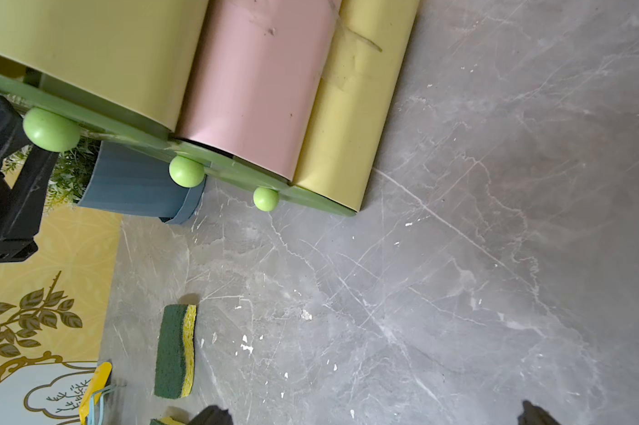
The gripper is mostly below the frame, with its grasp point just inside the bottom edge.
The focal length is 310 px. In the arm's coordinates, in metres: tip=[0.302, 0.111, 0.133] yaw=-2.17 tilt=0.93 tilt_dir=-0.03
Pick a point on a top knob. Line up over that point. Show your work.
Top knob: at (50, 129)
Spot straight below the gripper: (487, 382)
Error right in the image: about -0.141 m
Error up in the image: about 0.114 m
Image right, in the arm's axes = (cos(yaw), sin(yaw)) = (cos(-2.17), sin(-2.17)) = (-0.564, -0.826)
Image up, in the arm's axes = (-sin(yaw), cos(yaw)) = (0.826, -0.564)
Move = error right * image right + error up * image up = -0.141 * (-0.564, -0.826) + 0.114 * (0.826, -0.564) = (0.174, 0.052) m
Target = tip + move = (0.302, 0.111) + (0.174, 0.052) = (0.476, 0.163) m
Distance to move = sqrt(0.174^2 + 0.052^2) = 0.182 m
Lined up before the move (within 0.02 m)? 0.182 >= 0.02, so no
